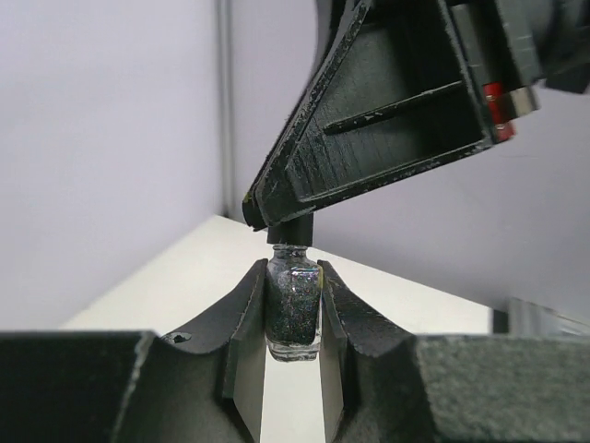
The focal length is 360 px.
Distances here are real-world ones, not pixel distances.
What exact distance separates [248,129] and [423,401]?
2.944ft

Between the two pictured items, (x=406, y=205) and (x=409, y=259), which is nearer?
(x=406, y=205)

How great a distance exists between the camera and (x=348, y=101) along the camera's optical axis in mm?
116

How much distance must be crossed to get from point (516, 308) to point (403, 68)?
799mm

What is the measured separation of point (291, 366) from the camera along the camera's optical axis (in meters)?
0.587

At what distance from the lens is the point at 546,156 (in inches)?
24.78

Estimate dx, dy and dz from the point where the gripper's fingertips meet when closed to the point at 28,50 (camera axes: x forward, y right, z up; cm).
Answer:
(30.9, -34.3, 24.3)

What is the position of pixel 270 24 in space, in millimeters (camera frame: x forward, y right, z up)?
(738, -55, 416)

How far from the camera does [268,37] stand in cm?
75.3

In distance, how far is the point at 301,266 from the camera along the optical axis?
13.0 cm

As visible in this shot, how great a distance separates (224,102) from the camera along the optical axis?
849mm

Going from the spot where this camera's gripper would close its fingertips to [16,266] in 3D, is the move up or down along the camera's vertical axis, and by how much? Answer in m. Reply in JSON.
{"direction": "down", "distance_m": 0.041}

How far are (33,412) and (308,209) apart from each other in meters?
0.097

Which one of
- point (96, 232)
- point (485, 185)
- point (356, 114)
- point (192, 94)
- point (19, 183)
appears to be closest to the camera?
point (356, 114)

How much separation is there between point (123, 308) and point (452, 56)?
0.675m

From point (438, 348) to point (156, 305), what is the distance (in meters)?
0.702

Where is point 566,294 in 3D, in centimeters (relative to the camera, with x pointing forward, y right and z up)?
(72.7, 54.8, -13.8)

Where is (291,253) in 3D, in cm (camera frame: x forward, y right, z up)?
(13.4, -0.2, -1.0)

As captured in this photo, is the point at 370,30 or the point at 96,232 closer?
the point at 370,30

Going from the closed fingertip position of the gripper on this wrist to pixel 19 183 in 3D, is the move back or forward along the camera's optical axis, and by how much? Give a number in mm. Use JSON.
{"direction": "forward", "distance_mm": 349}

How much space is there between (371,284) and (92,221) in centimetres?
55.3

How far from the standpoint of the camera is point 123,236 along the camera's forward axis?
0.700 meters

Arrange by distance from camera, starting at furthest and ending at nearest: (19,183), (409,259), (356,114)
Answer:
(409,259)
(19,183)
(356,114)

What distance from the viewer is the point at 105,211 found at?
64.4 cm

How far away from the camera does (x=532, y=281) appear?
2.441 feet

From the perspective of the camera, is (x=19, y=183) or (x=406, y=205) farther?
(x=406, y=205)

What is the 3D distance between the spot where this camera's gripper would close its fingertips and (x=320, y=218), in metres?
0.764
